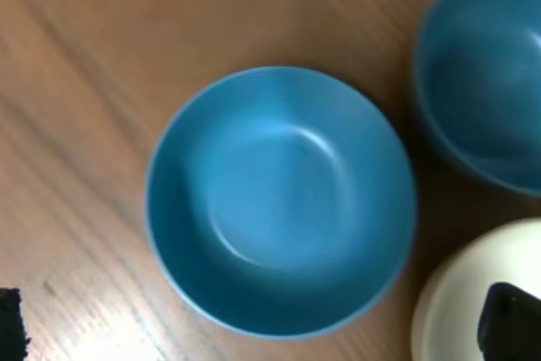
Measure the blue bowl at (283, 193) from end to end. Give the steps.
True span ≈ 17.7 cm
Endpoints: (280, 67), (280, 338)
Span in pixels = 338 - 67 = 271 px
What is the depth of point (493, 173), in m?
0.37
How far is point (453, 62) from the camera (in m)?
0.38
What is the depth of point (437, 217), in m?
0.36
